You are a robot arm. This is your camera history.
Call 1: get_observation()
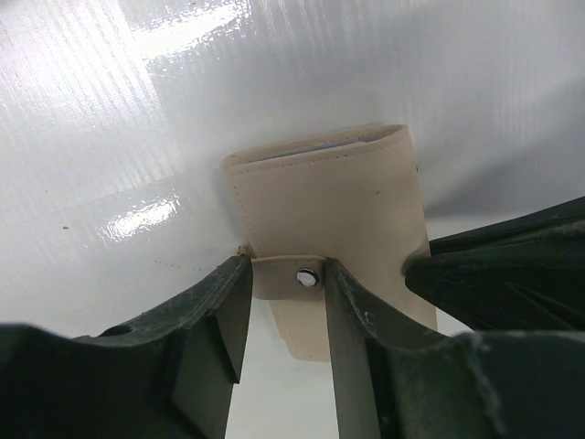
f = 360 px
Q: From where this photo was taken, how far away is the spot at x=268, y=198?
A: 141 millimetres.
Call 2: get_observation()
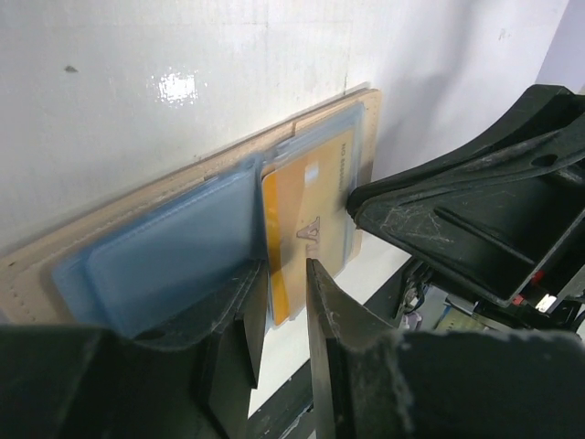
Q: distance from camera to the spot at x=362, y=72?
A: 159 millimetres.
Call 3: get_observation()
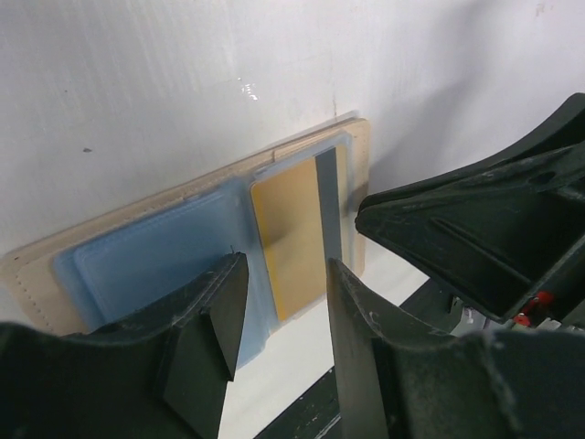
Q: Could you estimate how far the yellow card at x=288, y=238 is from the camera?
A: 177 millimetres.
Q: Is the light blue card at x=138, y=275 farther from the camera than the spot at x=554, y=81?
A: No.
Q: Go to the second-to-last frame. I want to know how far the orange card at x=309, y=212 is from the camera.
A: 159 millimetres.
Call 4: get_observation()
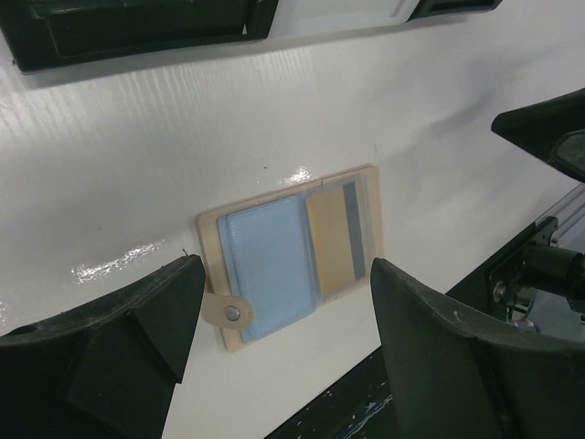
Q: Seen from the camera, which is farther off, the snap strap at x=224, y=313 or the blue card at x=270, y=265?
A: The blue card.
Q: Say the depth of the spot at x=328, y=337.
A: 312 millimetres.
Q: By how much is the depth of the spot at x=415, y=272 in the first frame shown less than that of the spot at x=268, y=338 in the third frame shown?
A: 66 millimetres.
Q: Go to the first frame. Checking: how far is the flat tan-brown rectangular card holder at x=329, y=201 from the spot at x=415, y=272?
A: 43 millimetres.
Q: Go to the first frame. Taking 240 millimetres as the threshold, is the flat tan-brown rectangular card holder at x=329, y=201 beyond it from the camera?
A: No.
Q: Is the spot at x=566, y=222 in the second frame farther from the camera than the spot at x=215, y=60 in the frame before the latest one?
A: Yes.
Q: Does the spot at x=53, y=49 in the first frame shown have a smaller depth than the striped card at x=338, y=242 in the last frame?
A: Yes.
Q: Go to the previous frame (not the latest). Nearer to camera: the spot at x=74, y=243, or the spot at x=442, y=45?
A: The spot at x=74, y=243.
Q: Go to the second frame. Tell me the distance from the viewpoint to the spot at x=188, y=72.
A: 95 millimetres.
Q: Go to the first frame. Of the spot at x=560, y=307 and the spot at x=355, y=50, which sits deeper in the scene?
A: The spot at x=355, y=50.
